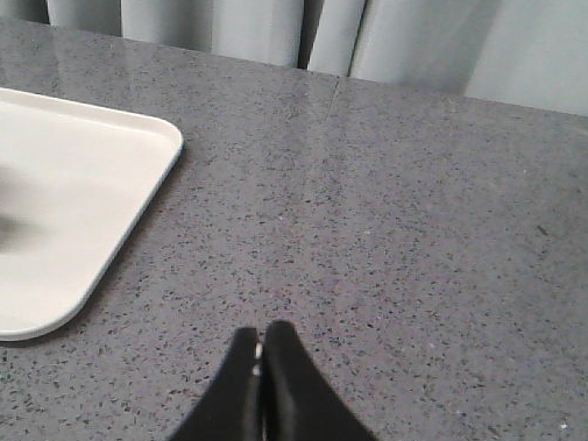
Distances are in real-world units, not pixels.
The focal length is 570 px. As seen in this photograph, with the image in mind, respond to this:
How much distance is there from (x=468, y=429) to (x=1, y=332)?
0.230 metres

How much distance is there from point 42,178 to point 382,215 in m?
0.237

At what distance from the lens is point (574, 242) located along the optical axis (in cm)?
40.2

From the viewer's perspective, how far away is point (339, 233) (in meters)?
0.383

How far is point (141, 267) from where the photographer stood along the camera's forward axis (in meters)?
0.338

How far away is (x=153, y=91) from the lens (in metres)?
0.505

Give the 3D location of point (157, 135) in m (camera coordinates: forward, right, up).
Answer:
(0.440, -0.106, 0.066)

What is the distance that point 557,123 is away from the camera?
53.0 centimetres

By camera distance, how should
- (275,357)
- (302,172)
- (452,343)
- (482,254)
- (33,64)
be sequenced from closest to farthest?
(275,357) < (452,343) < (482,254) < (302,172) < (33,64)

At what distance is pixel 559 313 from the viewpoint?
1.144 ft

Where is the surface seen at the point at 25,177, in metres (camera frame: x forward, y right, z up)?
(0.389, -0.186, 0.030)

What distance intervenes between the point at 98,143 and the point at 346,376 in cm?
25.9

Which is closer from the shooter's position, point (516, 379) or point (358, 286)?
point (516, 379)

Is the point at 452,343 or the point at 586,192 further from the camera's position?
the point at 586,192

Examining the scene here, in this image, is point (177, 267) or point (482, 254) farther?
point (482, 254)

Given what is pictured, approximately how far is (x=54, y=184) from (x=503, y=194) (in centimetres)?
32.3

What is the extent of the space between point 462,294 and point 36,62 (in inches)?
16.85

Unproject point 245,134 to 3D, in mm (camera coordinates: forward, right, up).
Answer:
(465, -40, 70)

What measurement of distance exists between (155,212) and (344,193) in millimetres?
135

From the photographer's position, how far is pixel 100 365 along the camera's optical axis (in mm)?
283

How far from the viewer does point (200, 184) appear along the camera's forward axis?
407 mm

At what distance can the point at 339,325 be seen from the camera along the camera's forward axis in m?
0.322

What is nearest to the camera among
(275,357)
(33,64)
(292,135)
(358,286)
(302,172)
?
(275,357)
